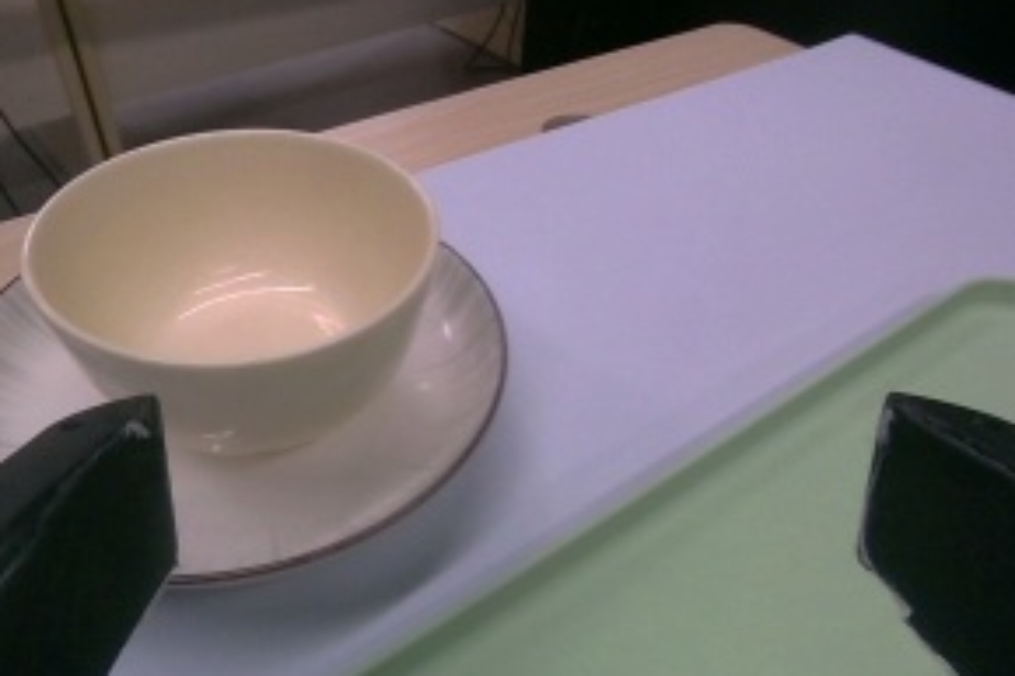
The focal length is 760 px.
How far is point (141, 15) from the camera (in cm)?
127.9
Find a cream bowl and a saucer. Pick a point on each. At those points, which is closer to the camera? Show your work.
Cream bowl: pixel (229, 260), depth ≈ 29.3 cm
Saucer: pixel (281, 506), depth ≈ 23.5 cm
Compare the depths: 23.5 < 29.3
Closer: saucer
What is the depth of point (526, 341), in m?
0.300
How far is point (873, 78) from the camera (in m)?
0.482
